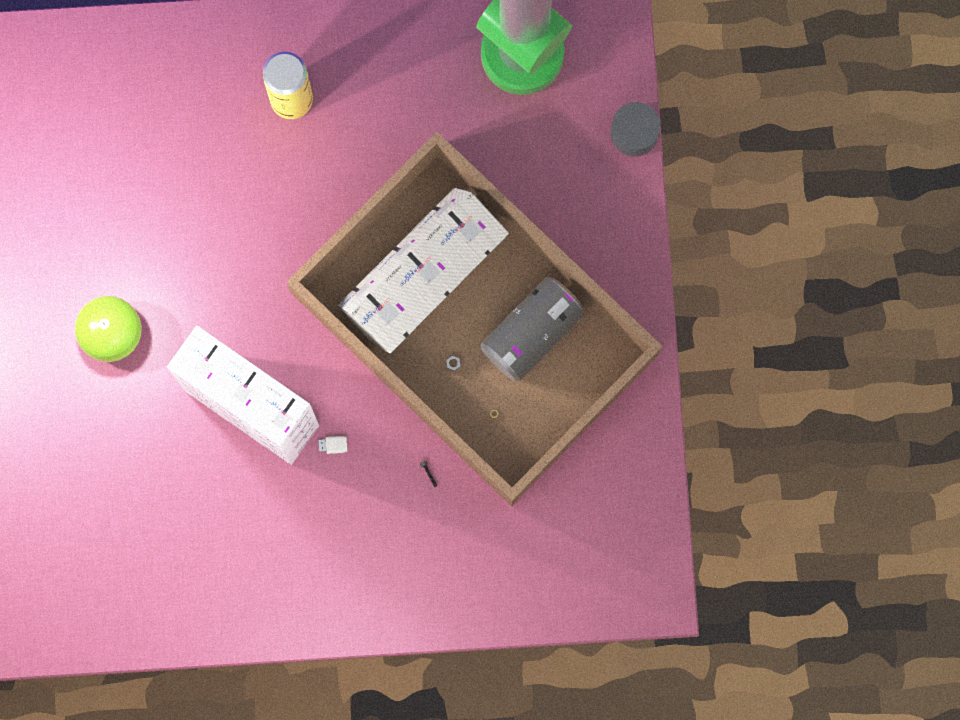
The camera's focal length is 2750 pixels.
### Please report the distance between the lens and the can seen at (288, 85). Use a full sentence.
The distance from the camera to the can seen at (288, 85) is 3.29 m.

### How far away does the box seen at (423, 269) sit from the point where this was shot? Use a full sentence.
Relative to the camera, the box seen at (423, 269) sits at a depth of 3.31 m.

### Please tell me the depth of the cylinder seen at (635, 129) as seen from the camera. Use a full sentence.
Looking through the camera, the cylinder seen at (635, 129) is about 3.38 m away.

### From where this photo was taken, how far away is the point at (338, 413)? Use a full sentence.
Along the camera's viewing axis, the point at (338, 413) is 3.37 m out.

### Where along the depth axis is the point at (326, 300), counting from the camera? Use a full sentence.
The point at (326, 300) sits 3.39 m from the camera.

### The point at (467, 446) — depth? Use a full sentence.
Looking through the camera, the point at (467, 446) is about 3.29 m away.

